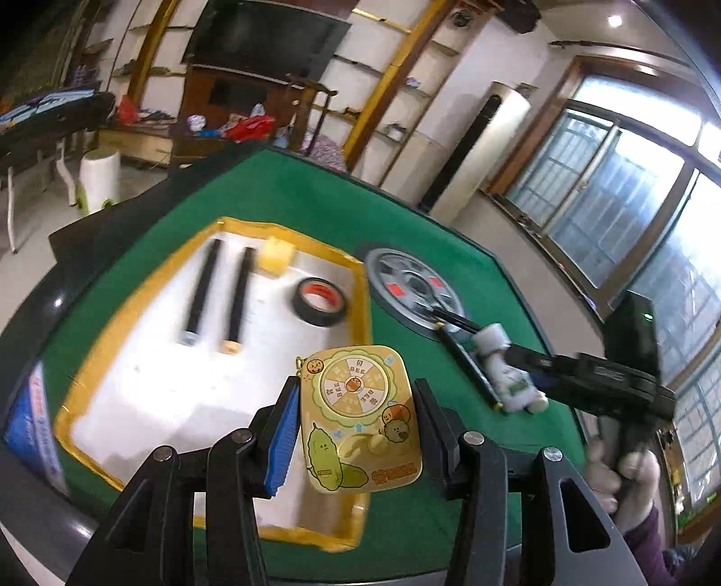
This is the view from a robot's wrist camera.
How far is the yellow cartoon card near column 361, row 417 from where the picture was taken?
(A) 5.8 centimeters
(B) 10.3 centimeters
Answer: (B) 10.3 centimeters
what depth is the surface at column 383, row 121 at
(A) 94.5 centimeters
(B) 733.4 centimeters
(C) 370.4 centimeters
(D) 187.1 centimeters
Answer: (D) 187.1 centimeters
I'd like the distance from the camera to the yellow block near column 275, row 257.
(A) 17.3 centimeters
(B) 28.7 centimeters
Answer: (B) 28.7 centimeters
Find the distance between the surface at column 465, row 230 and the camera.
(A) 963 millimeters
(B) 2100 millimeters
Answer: (B) 2100 millimeters
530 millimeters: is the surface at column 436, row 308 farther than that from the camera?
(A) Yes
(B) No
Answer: (B) No
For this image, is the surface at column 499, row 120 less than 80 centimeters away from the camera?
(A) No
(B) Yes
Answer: (A) No
